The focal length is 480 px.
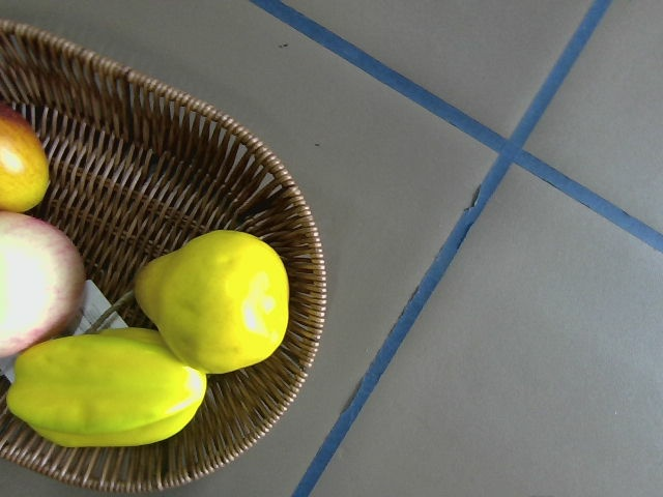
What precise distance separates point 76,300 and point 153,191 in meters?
0.078

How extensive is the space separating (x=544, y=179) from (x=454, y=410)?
0.165 m

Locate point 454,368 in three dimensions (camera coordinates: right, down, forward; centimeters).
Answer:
(8.1, 8.1, 32.1)

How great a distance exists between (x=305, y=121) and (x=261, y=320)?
13.3cm

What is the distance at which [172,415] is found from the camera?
25.1 cm

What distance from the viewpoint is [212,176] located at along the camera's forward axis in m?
0.294

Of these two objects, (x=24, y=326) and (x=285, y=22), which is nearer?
(x=24, y=326)

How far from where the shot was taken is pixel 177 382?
0.250 m

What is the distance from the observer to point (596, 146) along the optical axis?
31.1 centimetres

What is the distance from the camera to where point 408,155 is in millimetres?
308

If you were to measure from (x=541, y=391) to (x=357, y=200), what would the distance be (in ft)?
0.589

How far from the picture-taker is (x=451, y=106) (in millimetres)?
306

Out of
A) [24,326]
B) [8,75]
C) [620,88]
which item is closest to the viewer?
[24,326]

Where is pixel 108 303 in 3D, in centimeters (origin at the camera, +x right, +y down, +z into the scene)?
(-13.8, 3.5, 29.4)

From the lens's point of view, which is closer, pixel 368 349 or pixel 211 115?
pixel 211 115

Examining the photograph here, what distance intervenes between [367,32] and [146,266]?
0.643ft

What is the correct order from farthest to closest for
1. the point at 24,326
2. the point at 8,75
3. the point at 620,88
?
the point at 620,88
the point at 8,75
the point at 24,326

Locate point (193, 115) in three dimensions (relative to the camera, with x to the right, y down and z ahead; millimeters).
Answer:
(-78, -73, 266)

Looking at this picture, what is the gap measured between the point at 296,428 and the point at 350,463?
0.044 m

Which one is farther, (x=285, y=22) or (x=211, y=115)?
(x=285, y=22)

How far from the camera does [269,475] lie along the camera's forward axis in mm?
323

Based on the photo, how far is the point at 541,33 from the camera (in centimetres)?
30.4

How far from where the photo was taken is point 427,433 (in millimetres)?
324
